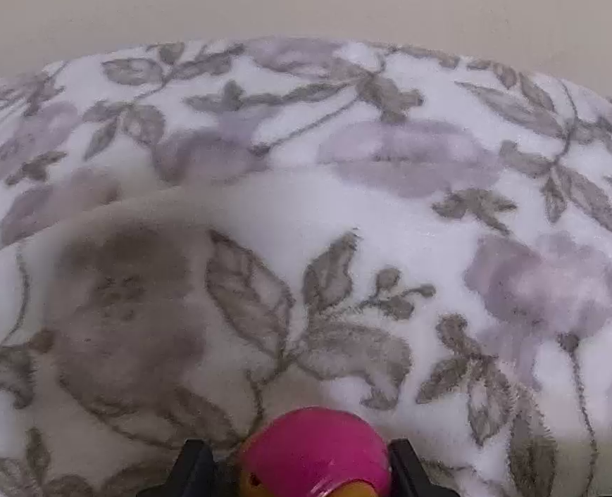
point <494, 89> camera depth: 213mm
measured depth of point <86, 107>: 221mm
greater camera distance (point <276, 124>, point <241, 374>): point <276, 124>
which farther point <467, 219> vs point <535, 449>: point <467, 219>
distance from camera to point <145, 120>: 206mm
